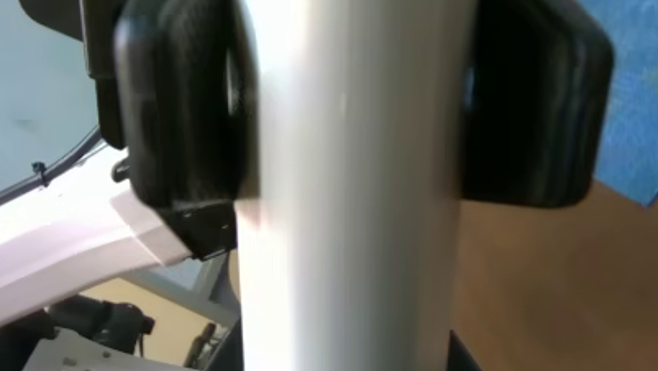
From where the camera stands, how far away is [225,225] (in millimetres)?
248

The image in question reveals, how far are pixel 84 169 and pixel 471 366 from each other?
9.71 inches

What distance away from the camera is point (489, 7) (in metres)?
0.065

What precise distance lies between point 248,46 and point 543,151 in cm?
3.7

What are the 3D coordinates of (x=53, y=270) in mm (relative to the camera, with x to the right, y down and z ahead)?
(-141, 43, 278)

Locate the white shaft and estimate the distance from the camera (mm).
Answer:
[340,266], 62 mm

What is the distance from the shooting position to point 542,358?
1.502 ft

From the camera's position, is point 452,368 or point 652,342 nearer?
point 452,368

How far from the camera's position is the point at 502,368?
1.610 ft

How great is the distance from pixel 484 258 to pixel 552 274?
3.96 inches

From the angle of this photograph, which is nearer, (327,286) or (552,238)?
(327,286)

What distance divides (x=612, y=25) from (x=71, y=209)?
571 millimetres

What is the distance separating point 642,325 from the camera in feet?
1.291

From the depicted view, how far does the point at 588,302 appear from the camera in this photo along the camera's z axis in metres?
0.443

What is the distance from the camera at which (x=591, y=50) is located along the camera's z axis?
2.34 inches

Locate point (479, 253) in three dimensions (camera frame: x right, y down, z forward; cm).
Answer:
(16.7, 7.4, 59.6)

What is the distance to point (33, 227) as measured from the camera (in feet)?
0.876

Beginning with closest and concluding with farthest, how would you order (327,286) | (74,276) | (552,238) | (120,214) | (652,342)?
(327,286) < (120,214) < (74,276) < (652,342) < (552,238)
